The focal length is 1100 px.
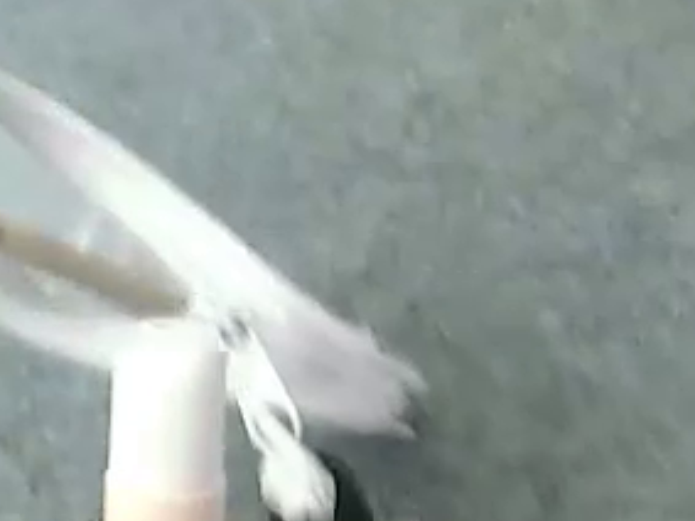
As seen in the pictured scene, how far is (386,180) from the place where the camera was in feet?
1.634

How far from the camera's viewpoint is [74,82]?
0.556 meters

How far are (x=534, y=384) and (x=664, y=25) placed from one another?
20.8cm

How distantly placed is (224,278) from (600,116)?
1.086ft

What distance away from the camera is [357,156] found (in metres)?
0.508

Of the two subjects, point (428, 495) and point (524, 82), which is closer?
point (428, 495)

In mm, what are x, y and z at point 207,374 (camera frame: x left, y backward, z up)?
(16, -124, -13)

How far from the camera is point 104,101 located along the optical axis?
0.545 metres

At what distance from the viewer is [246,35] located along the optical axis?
566 millimetres

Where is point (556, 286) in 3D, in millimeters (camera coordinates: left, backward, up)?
(-83, -456, -11)

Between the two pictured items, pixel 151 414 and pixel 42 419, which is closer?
pixel 151 414

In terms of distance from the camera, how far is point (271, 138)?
519 mm

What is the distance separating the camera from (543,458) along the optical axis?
0.409 meters

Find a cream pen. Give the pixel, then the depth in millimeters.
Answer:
(160,468), 122 millimeters

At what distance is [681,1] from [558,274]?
17.3cm

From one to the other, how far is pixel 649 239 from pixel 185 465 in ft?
1.225

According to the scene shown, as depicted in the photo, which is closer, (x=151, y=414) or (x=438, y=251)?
(x=151, y=414)

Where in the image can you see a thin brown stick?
(57, 259)

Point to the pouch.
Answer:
(97, 197)

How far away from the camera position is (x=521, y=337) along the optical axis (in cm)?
44.1
